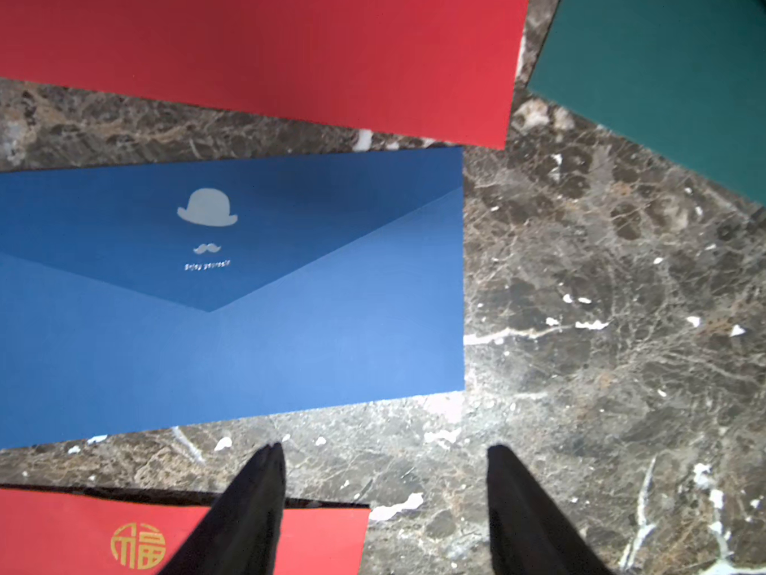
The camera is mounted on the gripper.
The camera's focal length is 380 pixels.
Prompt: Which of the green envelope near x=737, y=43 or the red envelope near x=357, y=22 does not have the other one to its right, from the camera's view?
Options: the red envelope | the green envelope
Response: the green envelope

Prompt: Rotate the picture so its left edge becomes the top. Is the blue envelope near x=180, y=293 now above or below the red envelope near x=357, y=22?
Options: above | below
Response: above

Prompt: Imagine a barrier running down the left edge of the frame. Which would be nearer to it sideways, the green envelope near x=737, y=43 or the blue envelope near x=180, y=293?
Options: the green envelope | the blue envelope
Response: the blue envelope

